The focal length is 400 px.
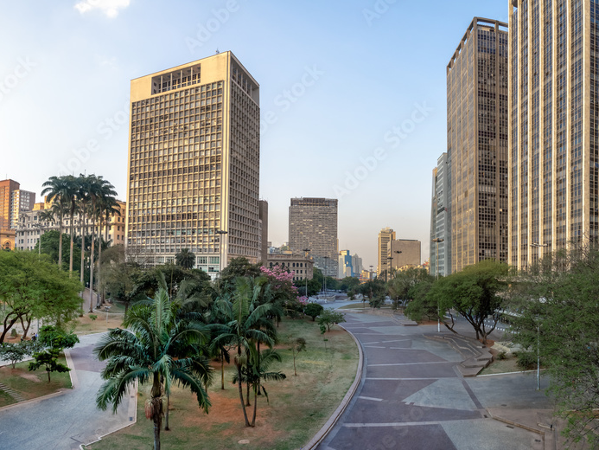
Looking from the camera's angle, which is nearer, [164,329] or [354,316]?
[164,329]

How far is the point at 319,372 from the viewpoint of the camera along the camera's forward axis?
92.7 ft

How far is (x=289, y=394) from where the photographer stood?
76.2 ft

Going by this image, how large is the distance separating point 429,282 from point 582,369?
37265mm

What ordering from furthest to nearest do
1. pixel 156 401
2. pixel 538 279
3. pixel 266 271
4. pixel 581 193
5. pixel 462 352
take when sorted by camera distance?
pixel 581 193 → pixel 266 271 → pixel 462 352 → pixel 538 279 → pixel 156 401

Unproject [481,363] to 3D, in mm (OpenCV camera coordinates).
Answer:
(13979, 10543, 29610)

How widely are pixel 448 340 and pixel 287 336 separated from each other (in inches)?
660

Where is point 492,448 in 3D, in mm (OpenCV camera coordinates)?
(7890, 9124, 15789)

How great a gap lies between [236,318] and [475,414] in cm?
1298

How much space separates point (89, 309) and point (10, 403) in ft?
132

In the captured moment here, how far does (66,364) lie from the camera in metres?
28.7

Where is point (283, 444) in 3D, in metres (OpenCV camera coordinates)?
(-0.60, 8.96, 16.33)

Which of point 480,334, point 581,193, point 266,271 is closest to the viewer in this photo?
point 480,334

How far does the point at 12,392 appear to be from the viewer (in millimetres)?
22119

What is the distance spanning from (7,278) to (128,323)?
10975 millimetres

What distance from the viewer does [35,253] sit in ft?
84.7

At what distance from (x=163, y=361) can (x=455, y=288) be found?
102 feet

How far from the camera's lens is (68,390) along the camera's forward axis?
23442mm

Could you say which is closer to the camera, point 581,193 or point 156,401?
point 156,401

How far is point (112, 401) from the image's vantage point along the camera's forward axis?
1321 centimetres

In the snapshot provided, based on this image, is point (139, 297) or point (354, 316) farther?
point (354, 316)

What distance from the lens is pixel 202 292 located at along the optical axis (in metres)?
39.7

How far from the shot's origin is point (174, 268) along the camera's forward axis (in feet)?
170
